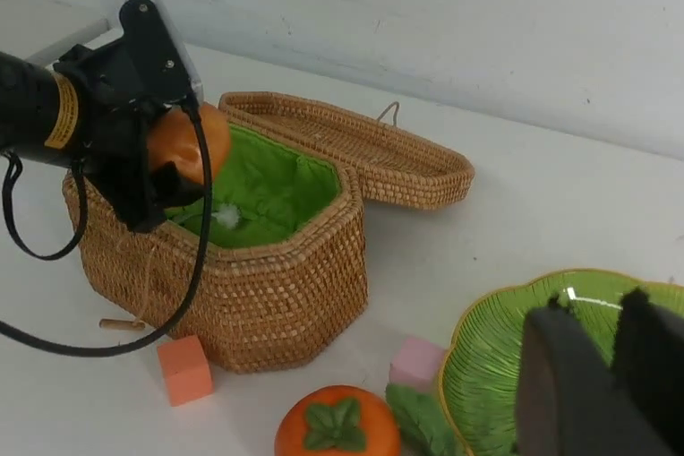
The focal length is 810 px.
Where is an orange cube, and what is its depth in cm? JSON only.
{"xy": [183, 363], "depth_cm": 63.8}
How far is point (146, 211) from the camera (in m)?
0.54
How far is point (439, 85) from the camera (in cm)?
100.1
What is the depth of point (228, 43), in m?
1.18
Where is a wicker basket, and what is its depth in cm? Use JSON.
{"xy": [283, 291], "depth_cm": 60.6}
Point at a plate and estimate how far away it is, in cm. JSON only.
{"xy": [483, 360], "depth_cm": 63.4}
